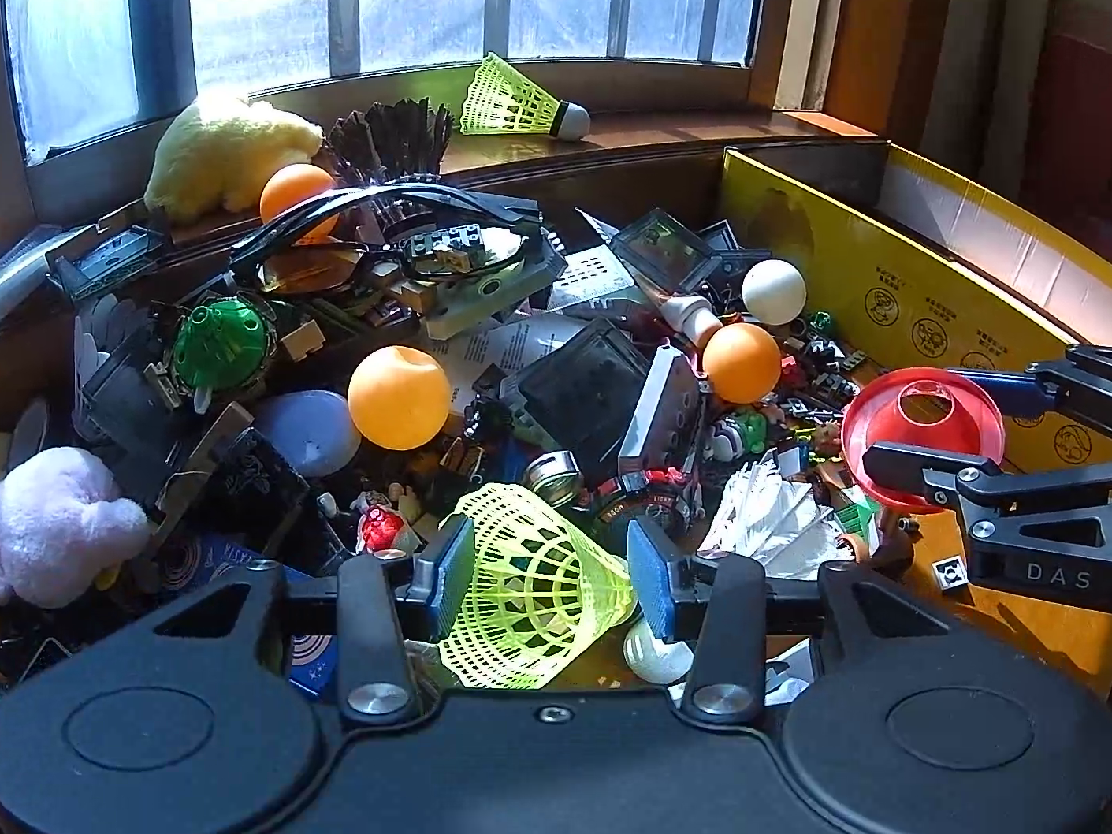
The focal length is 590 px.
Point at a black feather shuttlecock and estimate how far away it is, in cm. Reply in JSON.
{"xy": [396, 138], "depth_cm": 26.5}
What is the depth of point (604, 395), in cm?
24.1
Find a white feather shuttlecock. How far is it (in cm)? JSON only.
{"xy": [775, 512], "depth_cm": 19.3}
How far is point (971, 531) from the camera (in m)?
0.132
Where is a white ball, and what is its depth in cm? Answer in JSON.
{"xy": [772, 292], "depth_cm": 33.1}
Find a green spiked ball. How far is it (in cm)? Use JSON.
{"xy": [221, 343], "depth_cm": 20.4}
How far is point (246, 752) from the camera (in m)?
0.045
